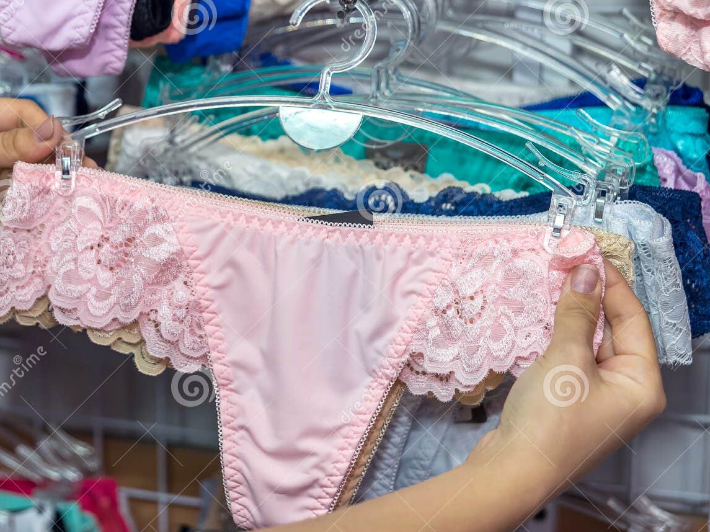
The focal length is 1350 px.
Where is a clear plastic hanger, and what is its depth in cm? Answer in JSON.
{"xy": [322, 119], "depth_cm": 65.7}
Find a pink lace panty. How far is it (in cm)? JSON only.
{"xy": [280, 313], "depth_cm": 66.3}
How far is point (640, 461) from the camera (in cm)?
88.6
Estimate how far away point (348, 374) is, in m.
0.66
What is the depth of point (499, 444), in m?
0.58
